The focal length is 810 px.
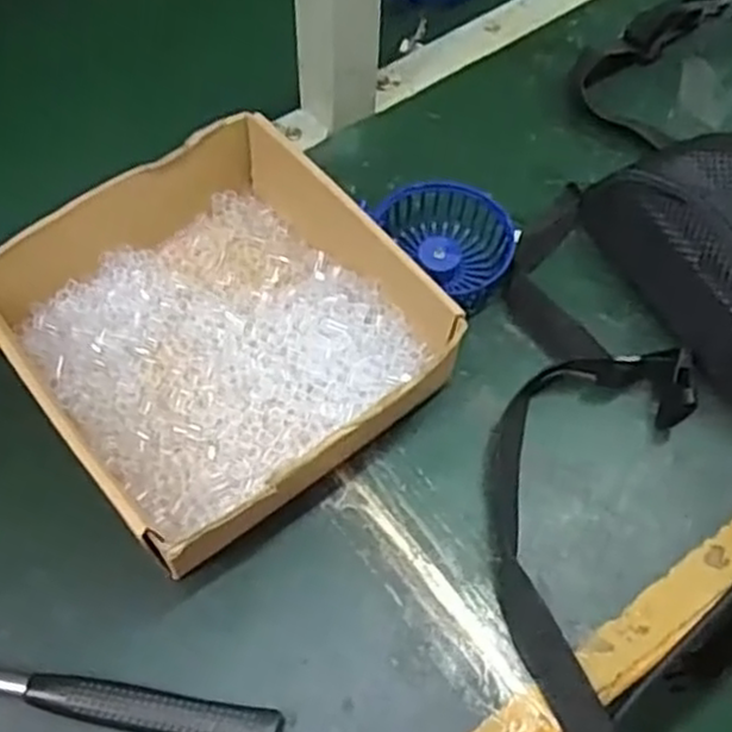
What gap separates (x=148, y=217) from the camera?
0.513 meters

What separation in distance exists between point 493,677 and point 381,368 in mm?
179

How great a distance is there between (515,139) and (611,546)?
30.0cm

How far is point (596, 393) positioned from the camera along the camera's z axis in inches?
19.53

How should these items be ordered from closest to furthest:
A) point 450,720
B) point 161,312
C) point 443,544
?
1. point 450,720
2. point 443,544
3. point 161,312

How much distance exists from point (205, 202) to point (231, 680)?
29.9 centimetres

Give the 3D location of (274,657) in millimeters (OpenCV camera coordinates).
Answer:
(-48, 152, 409)

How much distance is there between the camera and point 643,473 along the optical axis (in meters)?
0.475

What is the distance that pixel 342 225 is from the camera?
494 millimetres

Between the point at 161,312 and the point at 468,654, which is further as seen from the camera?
the point at 161,312

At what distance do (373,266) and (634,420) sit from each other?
0.591ft

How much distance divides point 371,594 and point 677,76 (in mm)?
453

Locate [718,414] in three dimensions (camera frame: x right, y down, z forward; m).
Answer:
(0.208, 0.030, 0.493)

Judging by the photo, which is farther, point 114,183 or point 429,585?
point 114,183

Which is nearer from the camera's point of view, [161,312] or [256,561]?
[256,561]

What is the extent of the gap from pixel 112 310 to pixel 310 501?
167 millimetres

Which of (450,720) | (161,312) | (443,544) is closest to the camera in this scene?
(450,720)

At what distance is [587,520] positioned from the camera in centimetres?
46.0

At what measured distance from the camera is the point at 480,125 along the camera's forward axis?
23.98 inches

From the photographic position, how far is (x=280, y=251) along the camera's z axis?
0.533 metres

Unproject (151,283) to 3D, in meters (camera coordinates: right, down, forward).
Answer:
(-0.132, -0.049, 0.500)

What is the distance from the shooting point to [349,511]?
454 mm

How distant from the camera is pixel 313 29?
1.782ft
